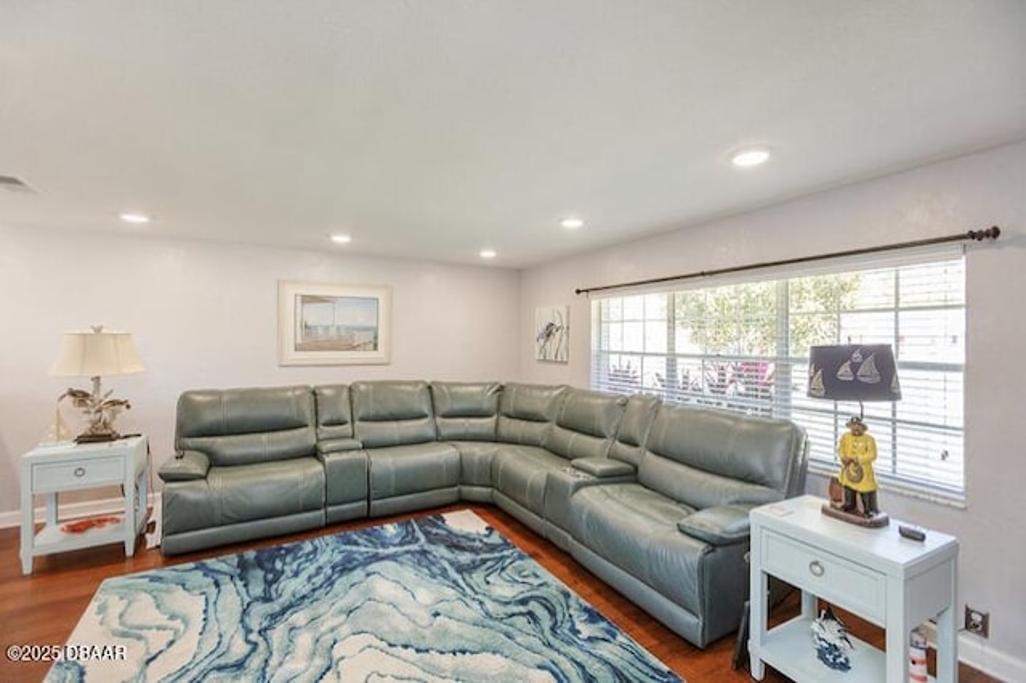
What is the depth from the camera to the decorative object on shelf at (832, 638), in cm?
189.1
